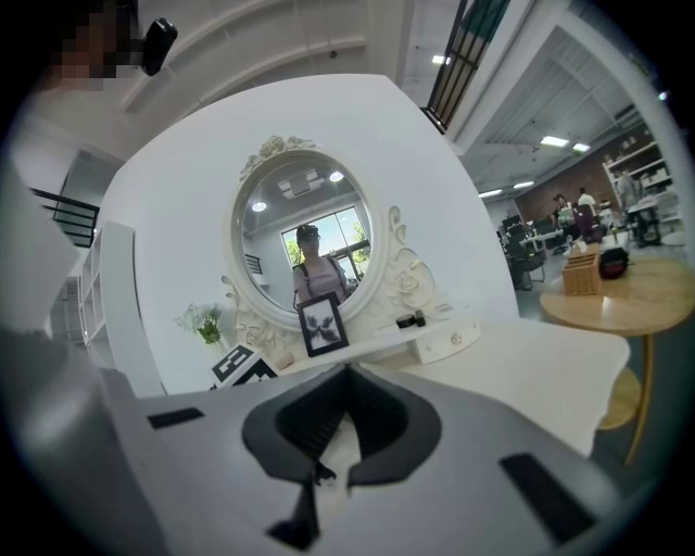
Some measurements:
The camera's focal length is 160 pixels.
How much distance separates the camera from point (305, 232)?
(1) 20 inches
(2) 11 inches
(1)
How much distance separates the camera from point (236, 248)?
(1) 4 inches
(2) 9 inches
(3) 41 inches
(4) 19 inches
(4)
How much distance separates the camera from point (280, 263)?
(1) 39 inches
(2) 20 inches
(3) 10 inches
(2)
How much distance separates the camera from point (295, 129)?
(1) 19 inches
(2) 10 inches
(1)
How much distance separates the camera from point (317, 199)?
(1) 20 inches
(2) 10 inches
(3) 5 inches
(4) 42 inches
(1)
